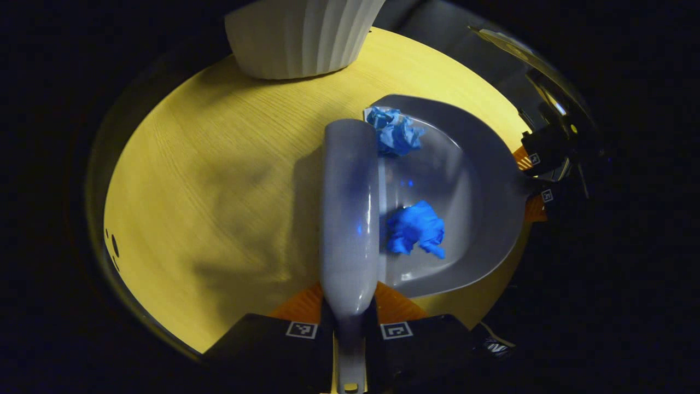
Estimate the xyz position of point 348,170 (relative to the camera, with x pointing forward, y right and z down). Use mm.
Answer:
(115, 0, -23)

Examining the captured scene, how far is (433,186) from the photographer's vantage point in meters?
0.175

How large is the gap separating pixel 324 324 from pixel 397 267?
104 millimetres

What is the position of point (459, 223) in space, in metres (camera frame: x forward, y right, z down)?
(0.183, 0.136, 0.032)

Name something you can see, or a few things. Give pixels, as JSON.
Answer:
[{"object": "table", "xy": [219, 180]}]

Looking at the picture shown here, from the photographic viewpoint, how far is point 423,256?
6.45 inches

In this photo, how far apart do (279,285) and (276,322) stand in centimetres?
9.0

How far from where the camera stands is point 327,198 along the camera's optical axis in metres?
0.115

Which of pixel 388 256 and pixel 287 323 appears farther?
pixel 388 256

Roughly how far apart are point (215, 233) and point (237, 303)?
0.093 meters

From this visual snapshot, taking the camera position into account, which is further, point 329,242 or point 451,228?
point 451,228

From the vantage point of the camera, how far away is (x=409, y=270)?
0.525 feet

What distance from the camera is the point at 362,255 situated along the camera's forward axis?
0.108 meters

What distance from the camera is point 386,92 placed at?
19.8 centimetres

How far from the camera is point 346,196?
0.369 ft

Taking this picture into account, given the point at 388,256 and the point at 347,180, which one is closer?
the point at 347,180

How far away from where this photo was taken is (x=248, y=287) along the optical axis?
139 mm

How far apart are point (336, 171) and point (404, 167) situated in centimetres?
8.8
